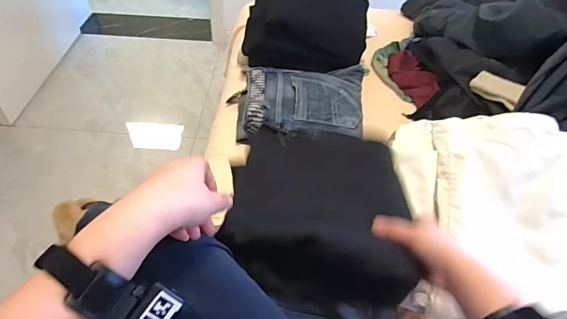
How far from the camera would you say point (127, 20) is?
2.385 metres

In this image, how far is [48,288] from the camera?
25.1 cm

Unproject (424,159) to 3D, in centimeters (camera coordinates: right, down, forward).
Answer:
(24.2, 0.0, 66.2)

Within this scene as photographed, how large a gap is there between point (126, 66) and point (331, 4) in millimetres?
1283

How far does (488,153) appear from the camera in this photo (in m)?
0.669

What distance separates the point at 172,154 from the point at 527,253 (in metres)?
1.265

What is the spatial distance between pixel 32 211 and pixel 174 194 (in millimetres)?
1286

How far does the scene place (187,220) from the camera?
321mm

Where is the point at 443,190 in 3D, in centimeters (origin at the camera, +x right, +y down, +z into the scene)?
(26.0, 5.1, 62.7)

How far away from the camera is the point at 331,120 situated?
92.1 centimetres

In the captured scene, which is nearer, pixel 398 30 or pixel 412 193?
pixel 412 193

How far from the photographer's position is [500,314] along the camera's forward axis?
37.9 centimetres

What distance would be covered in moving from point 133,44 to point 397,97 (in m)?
1.612

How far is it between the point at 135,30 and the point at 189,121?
1.040 meters

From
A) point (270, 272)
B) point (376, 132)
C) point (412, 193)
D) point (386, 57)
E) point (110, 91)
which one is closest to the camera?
point (270, 272)

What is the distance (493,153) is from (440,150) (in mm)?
93

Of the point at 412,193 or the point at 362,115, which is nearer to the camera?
the point at 412,193

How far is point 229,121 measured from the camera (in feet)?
3.259

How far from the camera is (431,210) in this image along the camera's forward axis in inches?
24.52

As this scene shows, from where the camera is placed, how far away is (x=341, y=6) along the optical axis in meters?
1.130

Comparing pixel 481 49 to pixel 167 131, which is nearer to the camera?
pixel 481 49

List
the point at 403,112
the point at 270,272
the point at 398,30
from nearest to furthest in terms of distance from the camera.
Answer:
the point at 270,272 → the point at 403,112 → the point at 398,30

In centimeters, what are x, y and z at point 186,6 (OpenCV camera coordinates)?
(-67.6, -105.5, 256.9)
